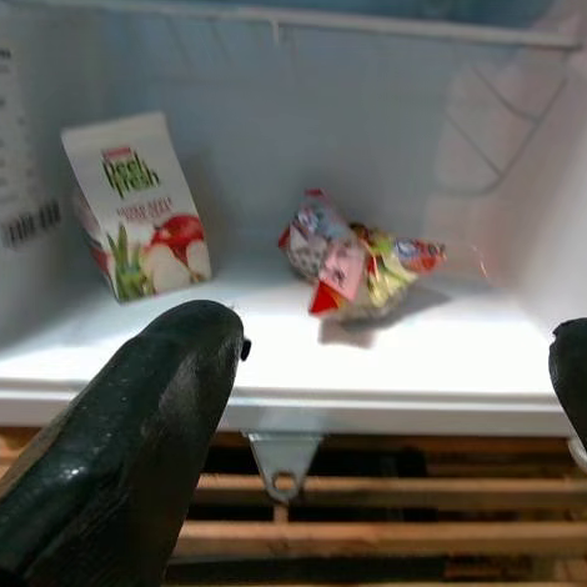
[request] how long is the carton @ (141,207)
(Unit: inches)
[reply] around 4.6 in
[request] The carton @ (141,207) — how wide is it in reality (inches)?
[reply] around 2.8 in
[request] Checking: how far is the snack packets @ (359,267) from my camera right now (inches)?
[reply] around 12.8 in
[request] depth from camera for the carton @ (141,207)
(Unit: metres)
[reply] around 0.336 m
